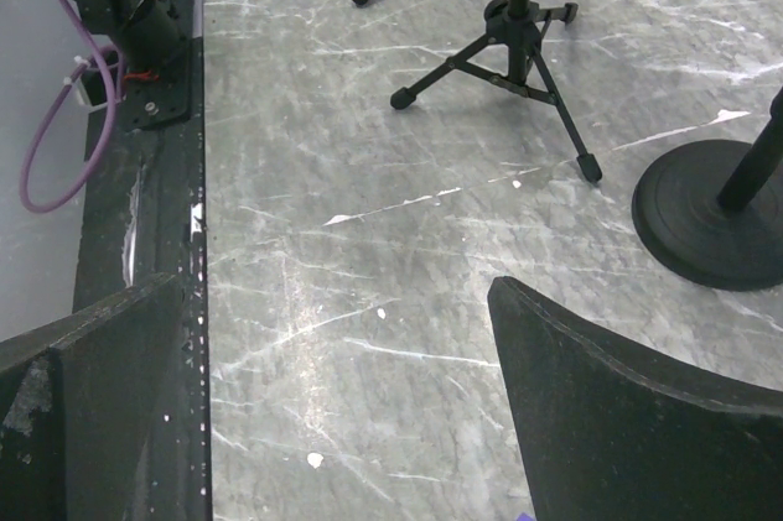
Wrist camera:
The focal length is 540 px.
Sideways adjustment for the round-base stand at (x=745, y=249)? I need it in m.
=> Right: 0.252 metres.
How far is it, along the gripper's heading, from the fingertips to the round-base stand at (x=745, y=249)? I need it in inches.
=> 4.8 inches.
